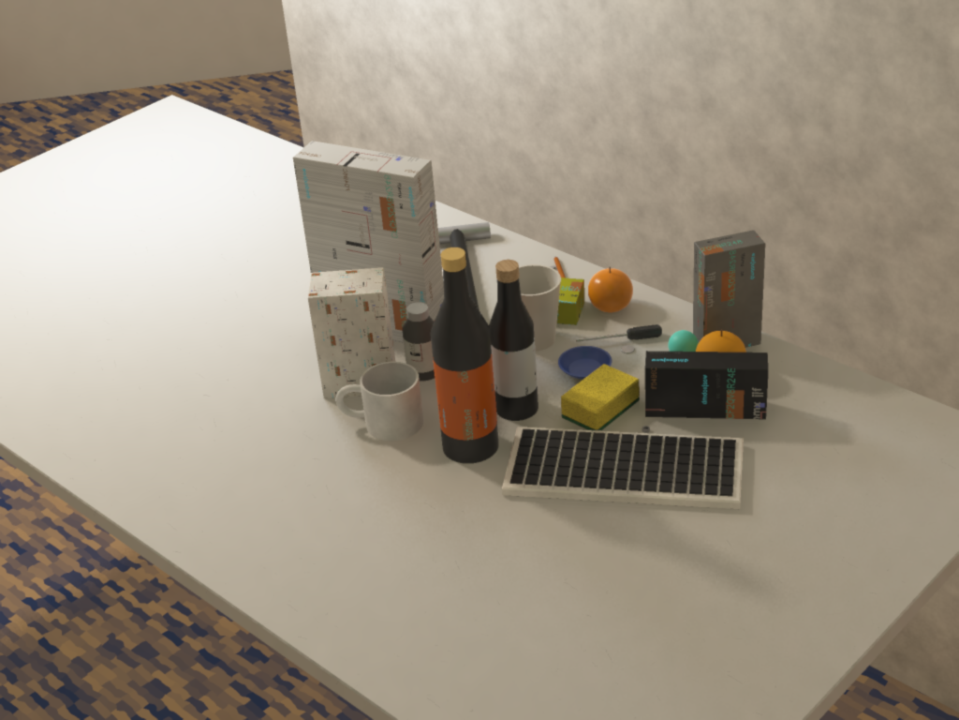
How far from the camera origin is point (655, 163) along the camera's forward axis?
2.638 m

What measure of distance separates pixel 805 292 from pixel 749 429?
593mm

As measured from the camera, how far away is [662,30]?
8.152ft

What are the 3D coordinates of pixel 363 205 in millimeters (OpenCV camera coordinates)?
(-163, -217, 2125)

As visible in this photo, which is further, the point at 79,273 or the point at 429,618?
the point at 79,273

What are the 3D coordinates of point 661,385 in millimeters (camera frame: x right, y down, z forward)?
(244, 34, 2018)

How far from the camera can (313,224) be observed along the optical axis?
2.187 m

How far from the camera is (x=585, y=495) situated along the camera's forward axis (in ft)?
6.276

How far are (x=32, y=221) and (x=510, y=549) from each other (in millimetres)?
1221

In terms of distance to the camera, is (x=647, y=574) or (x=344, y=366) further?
(x=344, y=366)

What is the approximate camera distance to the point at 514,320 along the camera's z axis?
1.981 m

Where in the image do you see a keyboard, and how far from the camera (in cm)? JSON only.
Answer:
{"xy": [626, 467], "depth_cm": 194.1}

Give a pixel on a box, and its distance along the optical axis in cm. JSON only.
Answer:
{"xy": [706, 384], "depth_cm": 200.8}

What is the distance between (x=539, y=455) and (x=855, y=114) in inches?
30.43

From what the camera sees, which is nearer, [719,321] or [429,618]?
[429,618]

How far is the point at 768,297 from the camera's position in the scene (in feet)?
8.535

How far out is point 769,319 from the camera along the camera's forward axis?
2.624 m

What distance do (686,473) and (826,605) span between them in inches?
10.57

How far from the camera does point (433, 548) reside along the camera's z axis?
1.865 m
